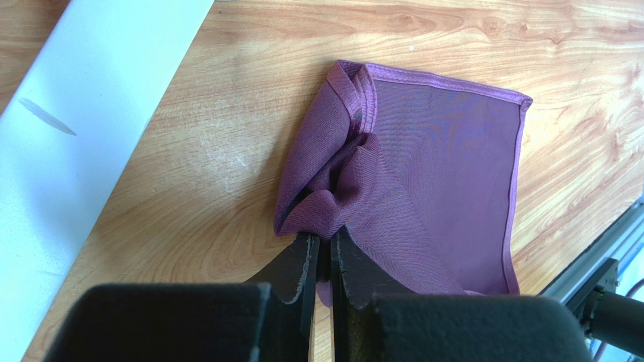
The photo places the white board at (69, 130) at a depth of 0.088m.
